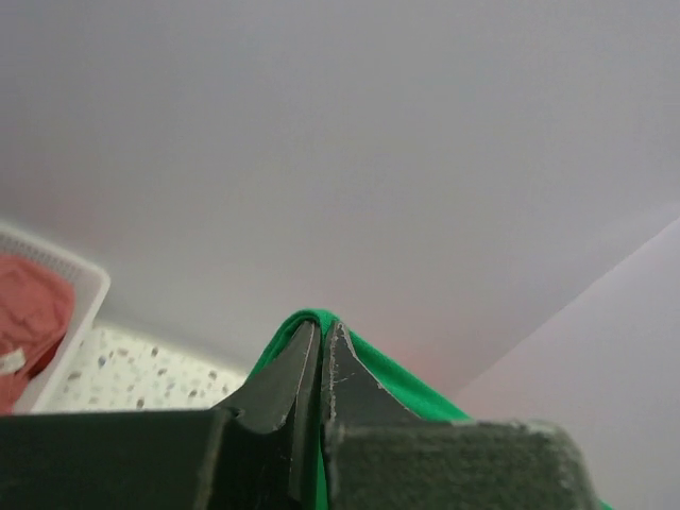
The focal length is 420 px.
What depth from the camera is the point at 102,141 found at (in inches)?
23.94

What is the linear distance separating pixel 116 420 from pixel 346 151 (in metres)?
0.669

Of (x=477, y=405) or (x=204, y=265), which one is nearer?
(x=204, y=265)

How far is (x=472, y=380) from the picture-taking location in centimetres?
113.3

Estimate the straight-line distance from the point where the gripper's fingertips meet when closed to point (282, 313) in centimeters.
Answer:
74.0

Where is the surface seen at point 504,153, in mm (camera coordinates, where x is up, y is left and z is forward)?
(184, -275, 722)

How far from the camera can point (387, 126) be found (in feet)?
2.165

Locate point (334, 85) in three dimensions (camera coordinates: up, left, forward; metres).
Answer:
(0.255, 0.019, 0.609)

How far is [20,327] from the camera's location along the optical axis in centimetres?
60.8

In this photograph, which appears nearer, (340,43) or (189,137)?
(340,43)

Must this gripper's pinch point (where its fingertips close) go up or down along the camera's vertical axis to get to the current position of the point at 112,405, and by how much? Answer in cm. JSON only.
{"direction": "down", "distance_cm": 22.4}

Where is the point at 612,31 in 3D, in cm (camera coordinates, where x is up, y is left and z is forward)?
(34.5, -40.4, 62.2)

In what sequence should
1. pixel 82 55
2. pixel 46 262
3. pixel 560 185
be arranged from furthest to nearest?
1. pixel 560 185
2. pixel 46 262
3. pixel 82 55

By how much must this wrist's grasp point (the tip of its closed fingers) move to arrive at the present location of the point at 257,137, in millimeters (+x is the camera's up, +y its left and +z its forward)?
(211, 130, 491)

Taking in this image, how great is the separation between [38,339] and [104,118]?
348 mm

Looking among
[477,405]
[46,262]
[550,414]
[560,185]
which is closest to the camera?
[46,262]

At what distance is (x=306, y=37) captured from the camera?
0.564 meters

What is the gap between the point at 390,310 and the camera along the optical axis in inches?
36.08

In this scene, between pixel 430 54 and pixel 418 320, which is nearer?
pixel 430 54

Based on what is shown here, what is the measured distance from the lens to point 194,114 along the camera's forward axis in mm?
604

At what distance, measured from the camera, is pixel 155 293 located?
2.588 feet

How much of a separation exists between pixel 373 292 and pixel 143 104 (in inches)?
21.17

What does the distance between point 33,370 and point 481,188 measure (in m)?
0.786

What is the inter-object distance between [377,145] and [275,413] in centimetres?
64.6

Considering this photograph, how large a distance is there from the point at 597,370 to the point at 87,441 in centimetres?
105.7

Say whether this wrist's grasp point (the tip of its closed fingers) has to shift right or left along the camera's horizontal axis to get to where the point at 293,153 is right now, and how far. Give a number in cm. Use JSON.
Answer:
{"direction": "left", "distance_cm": 7.7}

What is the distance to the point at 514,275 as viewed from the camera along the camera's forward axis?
35.94 inches
